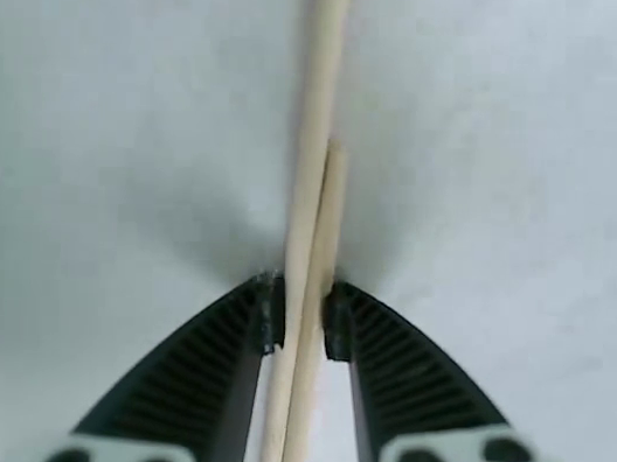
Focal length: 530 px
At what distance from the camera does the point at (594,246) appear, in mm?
116 millimetres

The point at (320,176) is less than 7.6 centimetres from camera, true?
No

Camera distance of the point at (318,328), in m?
0.126 metres

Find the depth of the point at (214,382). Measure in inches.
3.8 inches

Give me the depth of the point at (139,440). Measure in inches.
3.3 inches

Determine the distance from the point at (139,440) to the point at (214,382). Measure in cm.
1.7 centimetres

